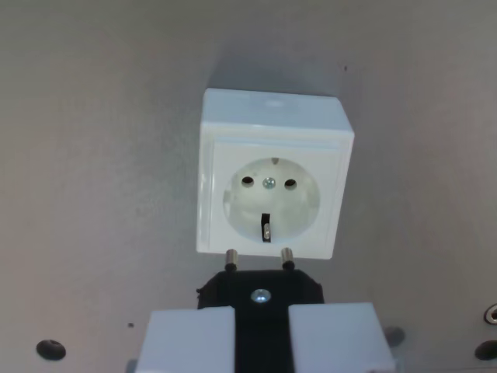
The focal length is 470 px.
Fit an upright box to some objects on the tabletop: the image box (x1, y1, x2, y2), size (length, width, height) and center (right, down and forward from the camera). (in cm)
- white power socket: [196, 89, 354, 259], [6.0, 5.9, 5.1], [0.9, -0.8, 21.3] cm

